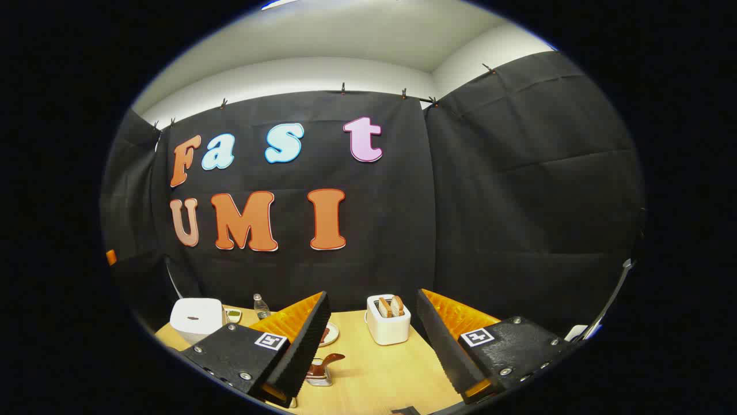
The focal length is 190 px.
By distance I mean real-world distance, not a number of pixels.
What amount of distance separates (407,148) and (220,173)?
0.99 meters

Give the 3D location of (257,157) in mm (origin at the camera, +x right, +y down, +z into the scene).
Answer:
(-548, -298, 737)

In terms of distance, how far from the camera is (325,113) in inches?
32.22

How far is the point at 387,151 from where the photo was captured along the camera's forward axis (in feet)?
2.91

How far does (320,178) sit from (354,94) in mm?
607

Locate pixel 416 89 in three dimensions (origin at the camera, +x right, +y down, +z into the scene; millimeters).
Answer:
(531, -1598, 1637)

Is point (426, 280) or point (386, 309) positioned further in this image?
point (426, 280)

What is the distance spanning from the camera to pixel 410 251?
0.89 m

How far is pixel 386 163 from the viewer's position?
2.899 ft

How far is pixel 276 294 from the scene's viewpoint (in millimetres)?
743

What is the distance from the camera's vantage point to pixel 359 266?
83.8 cm

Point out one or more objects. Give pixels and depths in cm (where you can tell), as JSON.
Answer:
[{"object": "small bottle", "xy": [261, 305], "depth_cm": 51.6}, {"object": "toaster", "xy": [388, 320], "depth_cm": 48.5}, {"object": "rice cooker", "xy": [196, 318]}, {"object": "brown curved handle", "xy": [330, 358]}]

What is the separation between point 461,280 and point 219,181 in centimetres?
130.8

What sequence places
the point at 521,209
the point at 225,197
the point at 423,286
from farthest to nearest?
the point at 423,286 > the point at 225,197 > the point at 521,209

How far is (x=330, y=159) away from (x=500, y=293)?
1006 millimetres

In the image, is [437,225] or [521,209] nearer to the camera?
[521,209]

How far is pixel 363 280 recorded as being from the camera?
2.753ft

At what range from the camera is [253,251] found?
2.385 ft
